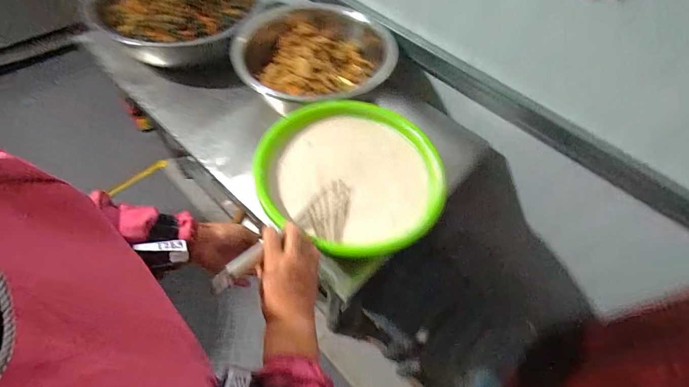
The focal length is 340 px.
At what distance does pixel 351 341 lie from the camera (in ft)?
4.168

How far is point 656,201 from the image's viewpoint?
2.389 ft

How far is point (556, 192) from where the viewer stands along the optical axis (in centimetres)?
87.4

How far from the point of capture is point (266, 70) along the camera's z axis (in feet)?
2.906

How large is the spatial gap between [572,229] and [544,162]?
20.7cm

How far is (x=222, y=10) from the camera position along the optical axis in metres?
0.934

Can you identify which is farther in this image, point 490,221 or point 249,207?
point 490,221

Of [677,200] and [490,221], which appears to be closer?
[677,200]

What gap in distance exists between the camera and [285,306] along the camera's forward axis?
431 mm

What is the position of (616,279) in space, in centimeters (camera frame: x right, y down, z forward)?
(69.5, 21.9, 85.8)

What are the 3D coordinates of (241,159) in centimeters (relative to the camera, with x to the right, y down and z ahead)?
(-26.2, -8.7, 85.6)

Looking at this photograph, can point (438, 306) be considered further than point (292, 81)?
Yes

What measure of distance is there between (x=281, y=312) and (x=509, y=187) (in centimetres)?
76.7

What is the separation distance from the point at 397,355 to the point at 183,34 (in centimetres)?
125.0

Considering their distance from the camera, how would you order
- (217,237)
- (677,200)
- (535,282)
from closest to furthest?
(217,237) → (677,200) → (535,282)

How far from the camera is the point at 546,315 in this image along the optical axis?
3.320 feet

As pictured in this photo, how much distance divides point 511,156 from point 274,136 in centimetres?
61.8

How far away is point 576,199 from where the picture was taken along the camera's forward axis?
2.785 ft

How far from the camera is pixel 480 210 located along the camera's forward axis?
1008 millimetres

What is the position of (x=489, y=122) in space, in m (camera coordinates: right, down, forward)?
(0.380, -0.186, 0.884)

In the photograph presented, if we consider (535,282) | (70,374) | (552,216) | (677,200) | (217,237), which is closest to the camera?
(70,374)

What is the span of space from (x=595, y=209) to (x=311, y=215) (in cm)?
71.1

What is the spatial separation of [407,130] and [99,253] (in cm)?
58.9
